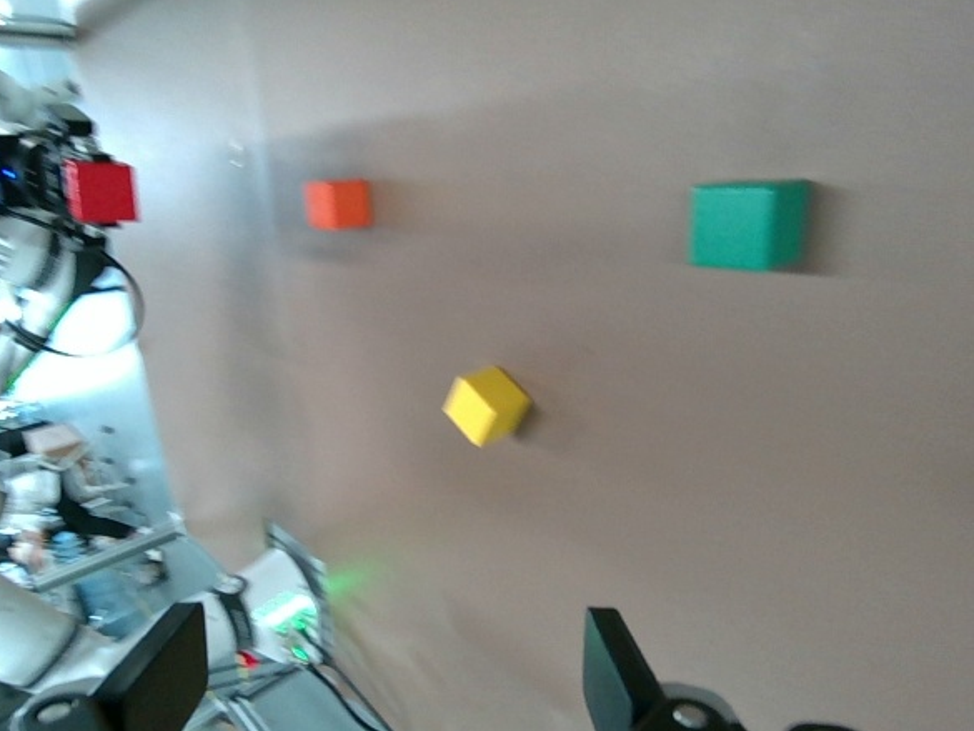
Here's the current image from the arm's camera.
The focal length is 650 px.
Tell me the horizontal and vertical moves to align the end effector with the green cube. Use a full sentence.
The planar move that aligns the end effector with the green cube is 19.0 centimeters right and 12.9 centimeters up.
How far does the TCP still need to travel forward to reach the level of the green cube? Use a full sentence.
The green cube lies ahead of the gripper tips, along the gripper axis, by 22.3 centimeters.
